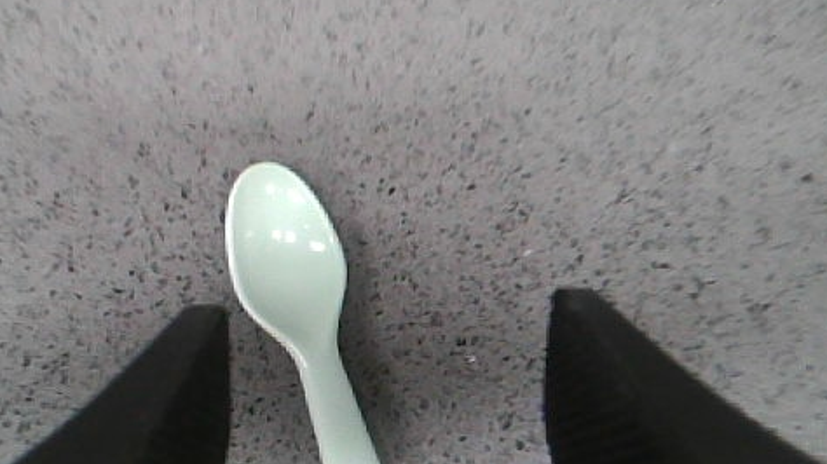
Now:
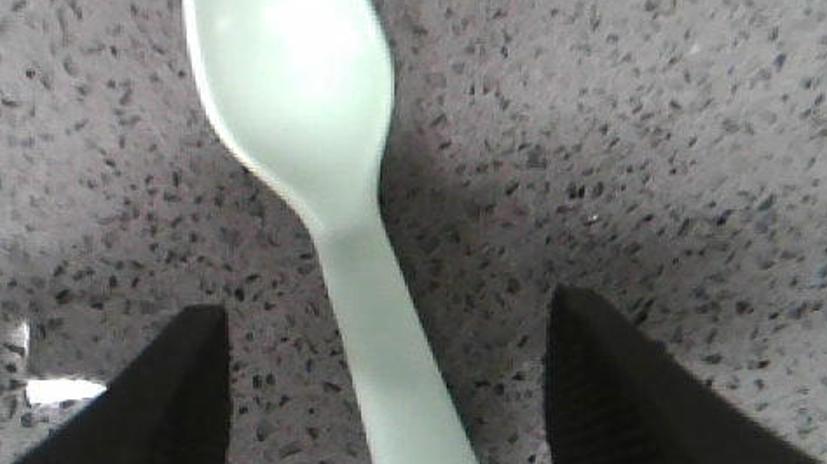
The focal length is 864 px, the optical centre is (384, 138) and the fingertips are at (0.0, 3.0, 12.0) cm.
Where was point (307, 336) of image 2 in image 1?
[294, 437]
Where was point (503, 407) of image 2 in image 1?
out of view
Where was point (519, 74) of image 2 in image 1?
[422, 268]
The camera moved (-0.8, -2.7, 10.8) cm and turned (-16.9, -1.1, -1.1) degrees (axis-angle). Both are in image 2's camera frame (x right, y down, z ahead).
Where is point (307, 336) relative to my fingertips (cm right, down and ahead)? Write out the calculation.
Match in image 1: (294, 437)
Lens distortion: small
Without the rotation = (294, 437) rotated by (16.9, 1.1, 1.1) degrees = (312, 169)
Disparity in y = 169 - 336 = -167 px
Pixels from centre = 169 - 138 = 31 px
Depth = (focal length * move down - pixels from centre * move ahead) / disparity = (864 * (-2.7) - 31 * 10.8) / (-167) = (-2332.8 - 334.8) / (-167) = -2667.6 / (-167) = 16.0 cm
Right of the camera = (x - centre x) * depth / focal length = (307 - 384) * 16.0 / 864 = -1.4 cm
Down from the camera = (y - centre y) * depth / focal length = (336 - 138) * 16.0 / 864 = 3.7 cm
Offset = (right, down, depth) - fingertips = (-1.4, 3.7, 16.0) - (0.0, 3.0, 12.0) = (-1.4, 0.7, 4.0) cm
Is that point where the fingertips would close? no
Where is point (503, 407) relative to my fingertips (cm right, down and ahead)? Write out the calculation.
Match in image 1: out of view, so can't triangulate
Estimated depth ~ 16.1 cm
Right of the camera = (x - centre x) * depth / focal length = (503 - 384) * 16.1 / 864 = 2.2 cm
Down from the camera = (y - centre y) * depth / focal length = (407 - 138) * 16.1 / 864 = 5.0 cm
Offset = (right, down, depth) - fingertips = (2.2, 5.0, 16.1) - (0.0, 3.0, 12.0) = (2.2, 2.0, 4.1) cm
Is that point where the fingertips would close? no
